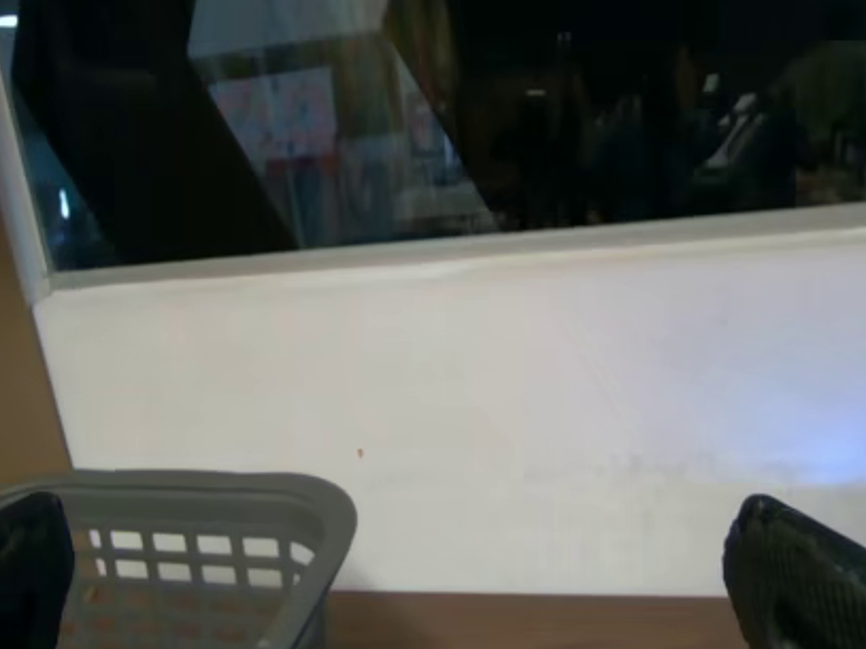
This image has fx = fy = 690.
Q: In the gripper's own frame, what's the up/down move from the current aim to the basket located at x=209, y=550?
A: 30.3 cm down
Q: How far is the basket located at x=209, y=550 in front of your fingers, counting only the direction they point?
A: about 28.0 cm
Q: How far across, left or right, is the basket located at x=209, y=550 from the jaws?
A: 12.7 cm left
